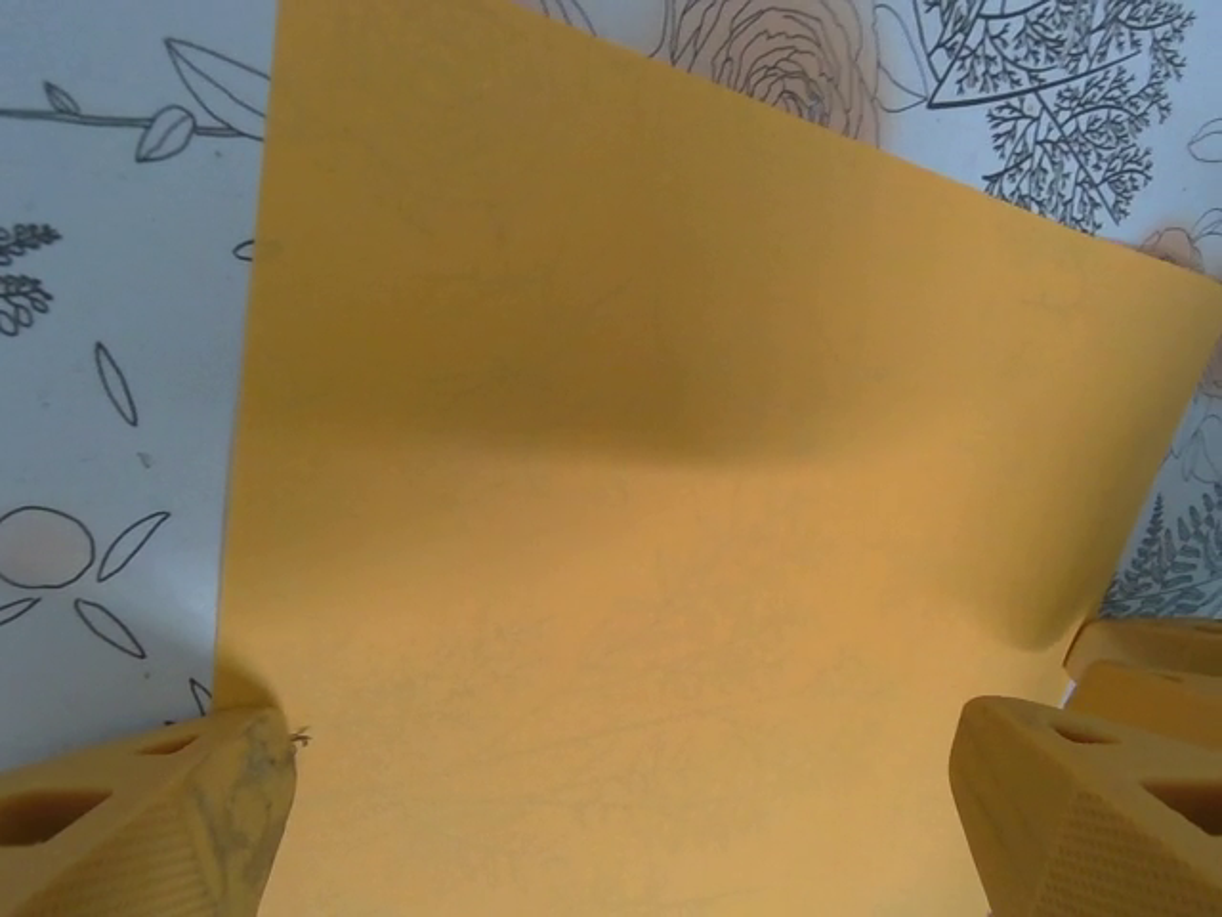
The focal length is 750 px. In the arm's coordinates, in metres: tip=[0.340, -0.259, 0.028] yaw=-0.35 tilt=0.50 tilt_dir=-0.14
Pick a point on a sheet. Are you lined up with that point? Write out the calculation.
Sheet: at (669, 478)
Spot straight below the gripper: (553, 658)
Gap right in the picture ~ 0.019 m
Gap up in the picture ~ 0.025 m
Picture right, in the arm's axes = (cos(yaw), sin(yaw)) = (cos(-0.35), sin(-0.35)) = (0.939, -0.343)
Picture up, in the arm's axes = (-sin(yaw), cos(yaw)) = (0.343, 0.939)
Move = gap right * picture right + gap up * picture up = 0.019 * (0.939, -0.343) + 0.025 * (0.343, 0.939) = (0.026, 0.017) m
New position = tip + move = (0.340, -0.259) + (0.026, 0.017) = (0.366, -0.242) m
Distance to move = sqrt(0.026**2 + 0.017**2) = 0.031 m
Lined up (within 0.02 m)? 0.031 >= 0.02, so no
